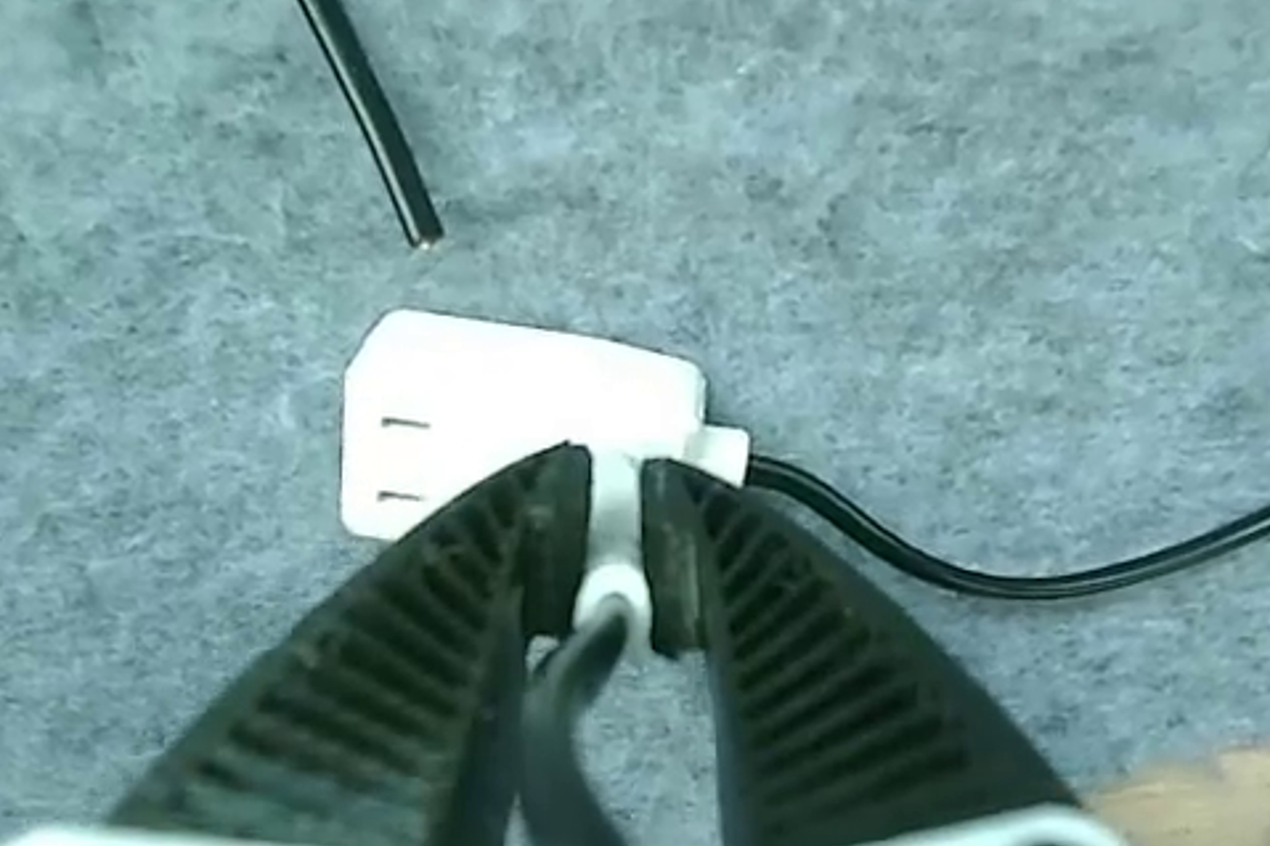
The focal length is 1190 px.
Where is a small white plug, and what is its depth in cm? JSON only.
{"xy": [608, 560], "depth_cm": 12.1}
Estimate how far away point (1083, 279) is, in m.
0.169
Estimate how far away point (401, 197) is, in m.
0.158
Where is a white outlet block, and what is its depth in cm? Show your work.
Pixel: (510, 388)
Edge pixels: (343, 425), (703, 425)
Apparent size = 703 - 343 = 360 px
Physical size ≈ 5.0 cm
Distance from the camera = focal length · physical size / apparent size = 1190 · 5.0 / 360 = 16.5 cm
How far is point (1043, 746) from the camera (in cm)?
19.7
